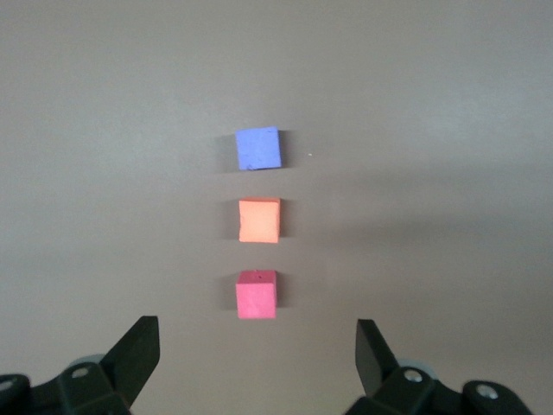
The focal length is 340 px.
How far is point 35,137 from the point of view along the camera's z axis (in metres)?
0.557

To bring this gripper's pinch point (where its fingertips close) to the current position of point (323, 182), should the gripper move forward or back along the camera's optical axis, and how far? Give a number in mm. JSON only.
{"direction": "forward", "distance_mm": 393}

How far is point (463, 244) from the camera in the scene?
56.7cm

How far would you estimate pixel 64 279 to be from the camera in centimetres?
59.7

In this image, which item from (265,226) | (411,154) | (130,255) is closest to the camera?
(265,226)

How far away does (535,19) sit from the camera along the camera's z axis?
508mm

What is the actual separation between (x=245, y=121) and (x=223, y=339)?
387 millimetres

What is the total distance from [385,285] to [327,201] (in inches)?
7.17

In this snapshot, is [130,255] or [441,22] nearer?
[441,22]

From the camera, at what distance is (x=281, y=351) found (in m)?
0.608

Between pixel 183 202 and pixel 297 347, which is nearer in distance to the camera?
pixel 183 202

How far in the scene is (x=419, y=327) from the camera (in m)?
0.592

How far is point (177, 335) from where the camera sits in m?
0.608

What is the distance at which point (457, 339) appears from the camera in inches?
23.38

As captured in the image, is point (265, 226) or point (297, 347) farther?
point (297, 347)

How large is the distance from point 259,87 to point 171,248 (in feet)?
1.015

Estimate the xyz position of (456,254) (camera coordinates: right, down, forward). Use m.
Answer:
(0.304, 0.074, 0.570)

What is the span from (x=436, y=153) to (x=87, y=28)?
596mm

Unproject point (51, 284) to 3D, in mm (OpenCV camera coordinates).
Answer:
(-411, 133, 599)

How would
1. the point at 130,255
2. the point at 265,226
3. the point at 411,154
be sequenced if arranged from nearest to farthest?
the point at 265,226 → the point at 411,154 → the point at 130,255

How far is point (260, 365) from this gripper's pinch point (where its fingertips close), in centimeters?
50.1

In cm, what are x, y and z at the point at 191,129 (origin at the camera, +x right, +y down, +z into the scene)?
(-14.4, -13.5, 54.9)

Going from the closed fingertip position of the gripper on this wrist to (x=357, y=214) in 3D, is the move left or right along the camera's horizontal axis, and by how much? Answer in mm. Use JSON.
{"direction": "right", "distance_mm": 142}

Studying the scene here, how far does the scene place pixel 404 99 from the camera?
532mm

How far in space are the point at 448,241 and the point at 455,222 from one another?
35mm

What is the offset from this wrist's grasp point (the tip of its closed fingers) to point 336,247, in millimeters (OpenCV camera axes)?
(108, 0, 410)

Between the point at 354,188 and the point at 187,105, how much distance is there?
0.307 metres
